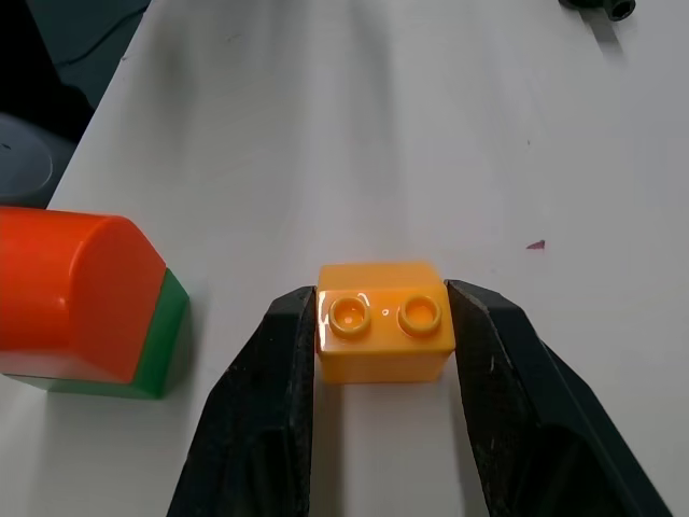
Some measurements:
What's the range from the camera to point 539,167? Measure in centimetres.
Approximately 15.5 centimetres.
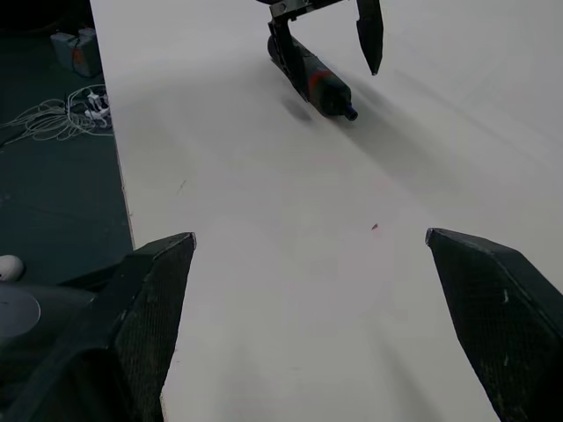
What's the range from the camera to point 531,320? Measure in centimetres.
Approximately 6.1 centimetres.
